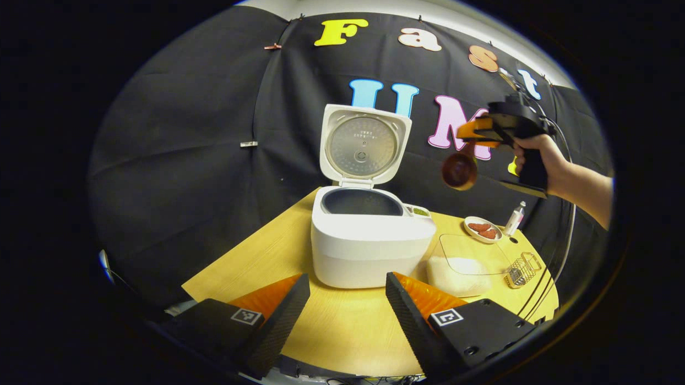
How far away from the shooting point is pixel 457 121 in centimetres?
62.7

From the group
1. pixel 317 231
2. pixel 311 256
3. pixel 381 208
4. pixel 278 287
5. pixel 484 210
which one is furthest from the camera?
pixel 484 210

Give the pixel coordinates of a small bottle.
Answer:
(514, 218)

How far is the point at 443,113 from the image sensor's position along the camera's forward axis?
636mm

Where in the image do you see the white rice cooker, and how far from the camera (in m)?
(372,242), 0.251 m

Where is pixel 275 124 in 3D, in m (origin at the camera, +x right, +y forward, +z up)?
(-0.357, 0.825, 0.416)

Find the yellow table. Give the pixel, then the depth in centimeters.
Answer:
(344, 325), 23.5 centimeters

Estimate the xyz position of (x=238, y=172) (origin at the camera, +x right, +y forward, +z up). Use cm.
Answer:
(-54.4, 80.3, 11.9)

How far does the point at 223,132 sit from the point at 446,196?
1.11 metres

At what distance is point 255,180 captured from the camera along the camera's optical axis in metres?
0.91

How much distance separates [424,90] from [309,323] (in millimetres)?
1011

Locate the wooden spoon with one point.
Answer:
(460, 170)

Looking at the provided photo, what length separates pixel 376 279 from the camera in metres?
0.30

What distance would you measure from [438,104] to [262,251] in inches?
37.28

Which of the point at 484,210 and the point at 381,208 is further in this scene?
the point at 484,210

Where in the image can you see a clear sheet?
(477, 250)

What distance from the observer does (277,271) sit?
35.5cm

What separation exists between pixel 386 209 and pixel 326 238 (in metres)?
0.25

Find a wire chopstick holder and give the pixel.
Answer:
(522,268)

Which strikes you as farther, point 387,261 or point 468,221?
point 468,221

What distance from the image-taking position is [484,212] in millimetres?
706

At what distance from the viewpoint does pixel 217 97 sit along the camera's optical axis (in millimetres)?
505

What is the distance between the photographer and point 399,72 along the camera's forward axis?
0.62 meters
